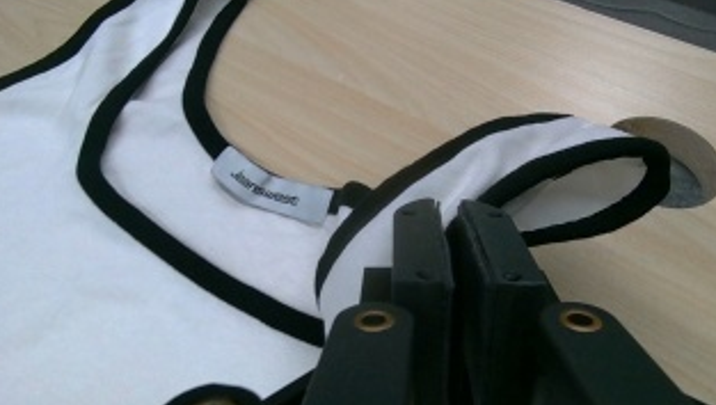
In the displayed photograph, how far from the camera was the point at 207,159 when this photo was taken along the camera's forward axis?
21.6 cm

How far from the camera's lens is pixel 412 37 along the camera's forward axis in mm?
255

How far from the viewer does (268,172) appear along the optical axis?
0.20 m

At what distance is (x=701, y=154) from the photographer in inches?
7.81

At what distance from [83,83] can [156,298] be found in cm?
12.0

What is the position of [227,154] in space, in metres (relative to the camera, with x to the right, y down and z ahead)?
(-0.053, -0.020, 0.212)

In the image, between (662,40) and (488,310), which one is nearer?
(488,310)

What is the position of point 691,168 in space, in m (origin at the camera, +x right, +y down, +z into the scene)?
(0.142, -0.015, 0.200)

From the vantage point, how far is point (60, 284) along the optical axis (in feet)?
0.60

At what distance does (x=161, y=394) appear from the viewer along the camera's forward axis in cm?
15.8

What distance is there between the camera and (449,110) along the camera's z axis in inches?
8.76

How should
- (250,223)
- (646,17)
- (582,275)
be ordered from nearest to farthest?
(582,275)
(250,223)
(646,17)

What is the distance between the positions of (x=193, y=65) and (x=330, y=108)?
0.07 m

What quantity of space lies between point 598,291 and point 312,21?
7.74 inches

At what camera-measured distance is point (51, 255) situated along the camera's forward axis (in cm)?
19.1

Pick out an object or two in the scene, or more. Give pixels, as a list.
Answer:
- shoulder strap [557,156]

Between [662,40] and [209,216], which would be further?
[662,40]

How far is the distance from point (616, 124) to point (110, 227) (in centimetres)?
21.3
